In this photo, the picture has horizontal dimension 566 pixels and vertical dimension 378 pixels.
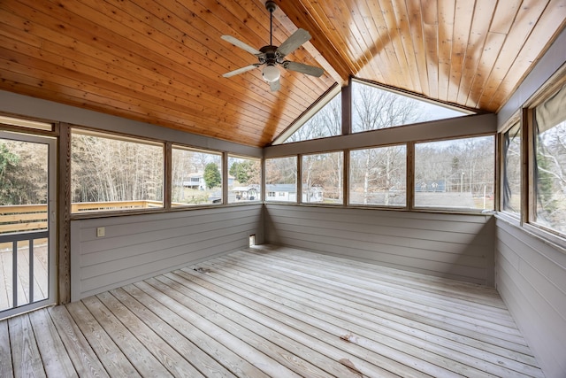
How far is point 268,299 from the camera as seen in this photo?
2965mm

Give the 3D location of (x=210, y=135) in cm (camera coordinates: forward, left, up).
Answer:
(459, 142, 105)

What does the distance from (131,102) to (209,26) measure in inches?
59.0

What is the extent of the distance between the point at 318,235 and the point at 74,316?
3.85 meters

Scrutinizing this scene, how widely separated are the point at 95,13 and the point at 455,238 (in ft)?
16.6

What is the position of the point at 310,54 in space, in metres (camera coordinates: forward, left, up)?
(3.16, -0.37, 1.80)

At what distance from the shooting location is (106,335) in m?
2.25

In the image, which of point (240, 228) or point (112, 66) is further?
point (240, 228)

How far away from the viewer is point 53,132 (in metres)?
2.82

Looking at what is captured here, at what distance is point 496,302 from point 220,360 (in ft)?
10.6

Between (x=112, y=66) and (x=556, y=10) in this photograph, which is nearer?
(x=556, y=10)

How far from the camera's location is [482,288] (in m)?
3.26

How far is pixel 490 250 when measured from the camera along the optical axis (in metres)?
3.32

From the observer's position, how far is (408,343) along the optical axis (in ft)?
7.00

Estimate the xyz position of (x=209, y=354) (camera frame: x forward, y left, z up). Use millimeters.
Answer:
(2008, 629, -1408)

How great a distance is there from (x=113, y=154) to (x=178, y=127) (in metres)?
1.07

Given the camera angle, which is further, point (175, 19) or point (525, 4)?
point (175, 19)

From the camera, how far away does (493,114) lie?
3.34m

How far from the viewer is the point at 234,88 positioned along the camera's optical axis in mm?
3605

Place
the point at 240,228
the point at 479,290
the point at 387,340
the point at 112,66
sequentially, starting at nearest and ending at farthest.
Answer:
the point at 387,340, the point at 112,66, the point at 479,290, the point at 240,228

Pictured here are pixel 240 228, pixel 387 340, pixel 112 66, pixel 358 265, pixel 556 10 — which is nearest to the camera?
pixel 556 10

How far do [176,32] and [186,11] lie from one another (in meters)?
0.25

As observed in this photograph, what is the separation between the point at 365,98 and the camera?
4.39 m
